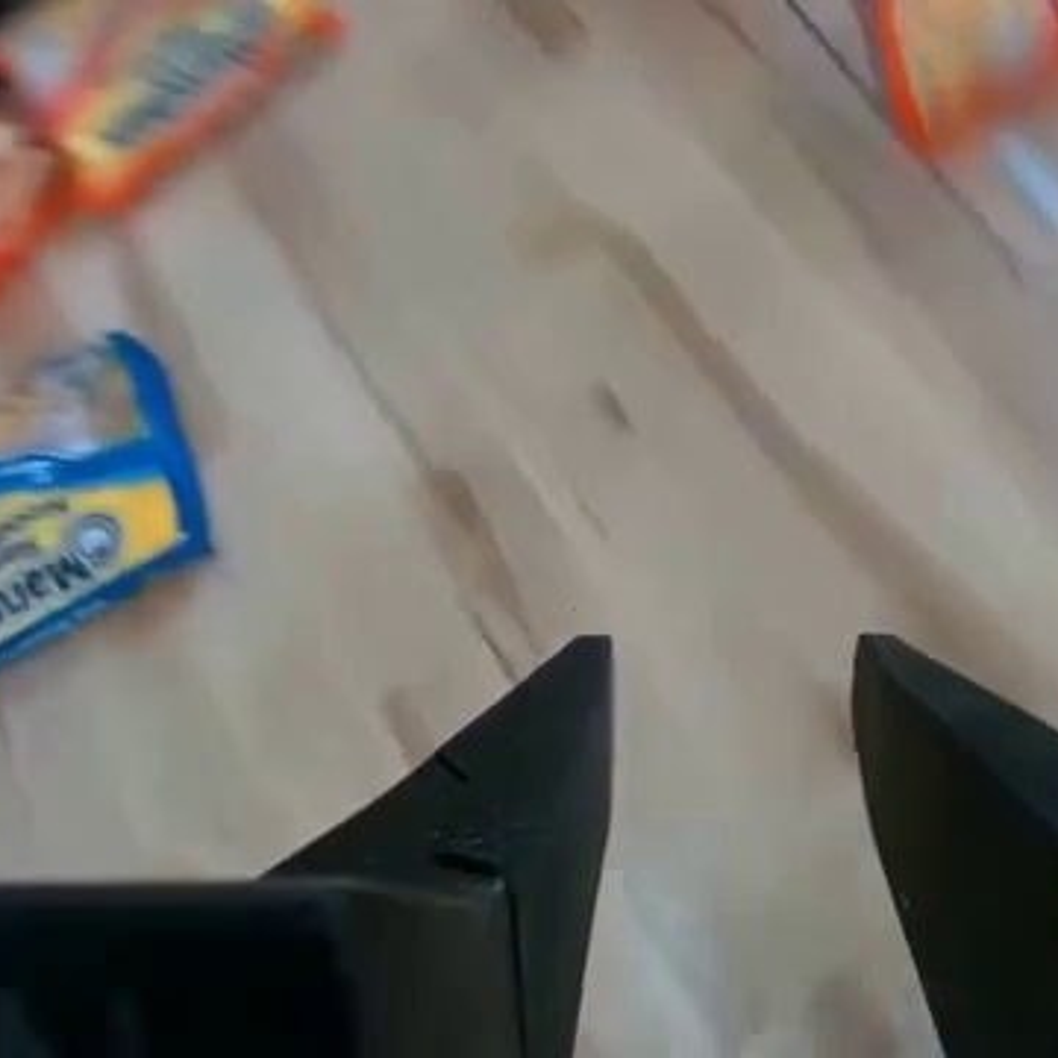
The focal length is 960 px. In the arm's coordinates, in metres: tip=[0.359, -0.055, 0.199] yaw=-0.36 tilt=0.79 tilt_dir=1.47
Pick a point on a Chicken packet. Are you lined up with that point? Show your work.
Chicken packet: at (27, 509)
Spot straight below the gripper: (867, 837)
Error right in the picture ≈ -0.292 m
Error up in the picture ≈ 0.114 m
Picture right, in the arm's axes = (cos(yaw), sin(yaw)) = (cos(-0.36), sin(-0.36)) = (0.936, -0.352)
Picture up, in the arm's axes = (-sin(yaw), cos(yaw)) = (0.352, 0.936)
Move = error right · picture right + error up · picture up = -0.292 · (0.936, -0.352) + 0.114 · (0.352, 0.936) = (-0.233, 0.209) m
Target = tip + move = (0.359, -0.055) + (-0.233, 0.209) = (0.126, 0.154) m
Length of the move = √((-0.233)² + 0.209²) = 0.313 m
Lined up (within 0.02 m)? 0.313 ≥ 0.02, so no
